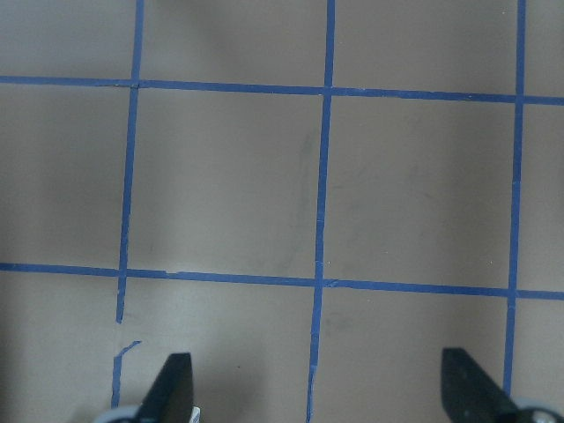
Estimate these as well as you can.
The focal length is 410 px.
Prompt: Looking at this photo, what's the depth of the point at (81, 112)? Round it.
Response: About 52 centimeters.

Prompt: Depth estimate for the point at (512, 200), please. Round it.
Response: Estimated at 51 centimeters.

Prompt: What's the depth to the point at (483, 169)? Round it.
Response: Its depth is about 51 centimeters.

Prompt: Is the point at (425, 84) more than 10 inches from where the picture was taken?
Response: Yes

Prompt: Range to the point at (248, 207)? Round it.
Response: 51 centimeters.

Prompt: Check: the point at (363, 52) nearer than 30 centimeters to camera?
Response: No

